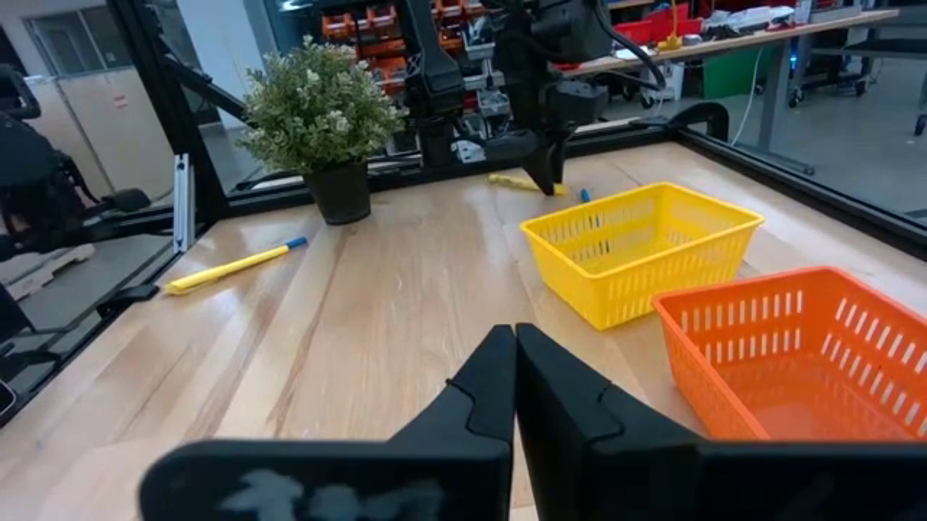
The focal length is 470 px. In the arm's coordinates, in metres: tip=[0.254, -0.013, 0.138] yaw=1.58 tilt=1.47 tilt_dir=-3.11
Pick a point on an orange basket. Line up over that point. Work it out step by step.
Orange basket: pixel (797, 349)
Spot straight below the gripper: below the image
Gap right in the image ≈ 0.173 m
Gap up in the image ≈ 0.143 m
Image right, in the arm's axes = (cos(yaw), sin(yaw)) = (cos(1.58), sin(1.58)) = (-0.009, 1.000)
Image up, in the arm's axes = (-sin(yaw), cos(yaw)) = (-1.000, -0.009)
Move = gap right × image right + gap up × image up = 0.173 × (-0.009, 1.000) + 0.143 × (-1.000, -0.009) = (-0.145, 0.172) m
Goal = tip + move = (0.254, -0.013) + (-0.145, 0.172) = (0.109, 0.159) m
Length of the move = √((-0.145)² + 0.172²) = 0.225 m
Lined up before moving (within 0.02 m)? 0.225 ≥ 0.02, so no
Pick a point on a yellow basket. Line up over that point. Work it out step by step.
Yellow basket: pixel (652, 240)
Spot straight below the gripper: below the image
Gap right in the image ≈ 0.143 m
Gap up in the image ≈ 0.310 m
Image right, in the arm's axes = (cos(yaw), sin(yaw)) = (cos(1.58), sin(1.58)) = (-0.009, 1.000)
Image up, in the arm's axes = (-sin(yaw), cos(yaw)) = (-1.000, -0.009)
Move = gap right × image right + gap up × image up = 0.143 × (-0.009, 1.000) + 0.310 × (-1.000, -0.009) = (-0.311, 0.140) m
Goal = tip + move = (0.254, -0.013) + (-0.311, 0.140) = (-0.057, 0.127) m
Length of the move = √((-0.311)² + 0.140²) = 0.341 m
Lined up before moving (within 0.02 m)? 0.341 ≥ 0.02, so no
